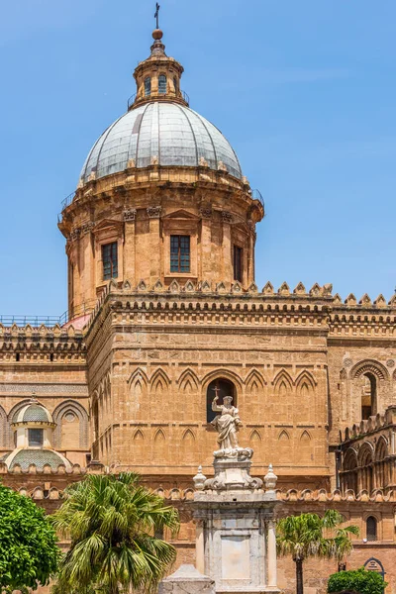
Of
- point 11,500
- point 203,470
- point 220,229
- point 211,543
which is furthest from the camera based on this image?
point 220,229

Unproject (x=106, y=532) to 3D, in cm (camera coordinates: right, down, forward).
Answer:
(-220, 565, 3089)

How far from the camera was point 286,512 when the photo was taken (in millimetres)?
45875

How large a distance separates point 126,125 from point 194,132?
3.34 metres

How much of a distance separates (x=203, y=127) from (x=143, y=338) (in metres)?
14.8

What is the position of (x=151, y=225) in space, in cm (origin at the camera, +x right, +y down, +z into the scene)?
(-206, -321, 5747)

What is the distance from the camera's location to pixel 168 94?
6291 centimetres

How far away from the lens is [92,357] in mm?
55875

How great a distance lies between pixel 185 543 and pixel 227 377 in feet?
26.0

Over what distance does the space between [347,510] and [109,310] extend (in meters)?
12.1

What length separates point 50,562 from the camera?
3400 cm

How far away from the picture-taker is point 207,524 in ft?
94.3

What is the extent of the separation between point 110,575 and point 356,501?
18.2 m

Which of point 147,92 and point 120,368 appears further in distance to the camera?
point 147,92

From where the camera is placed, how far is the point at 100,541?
30547 millimetres

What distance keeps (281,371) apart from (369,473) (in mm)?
5353

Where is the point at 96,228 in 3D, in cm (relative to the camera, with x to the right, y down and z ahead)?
(-467, -316, 5912)

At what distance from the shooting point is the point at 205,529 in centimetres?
2877

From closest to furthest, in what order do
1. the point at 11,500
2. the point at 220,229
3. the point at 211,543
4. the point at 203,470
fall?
1. the point at 211,543
2. the point at 11,500
3. the point at 203,470
4. the point at 220,229

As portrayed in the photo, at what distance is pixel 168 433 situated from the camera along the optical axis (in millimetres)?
49656

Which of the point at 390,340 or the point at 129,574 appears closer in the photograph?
the point at 129,574

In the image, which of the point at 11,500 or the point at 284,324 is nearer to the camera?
the point at 11,500

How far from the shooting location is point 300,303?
51.3 meters
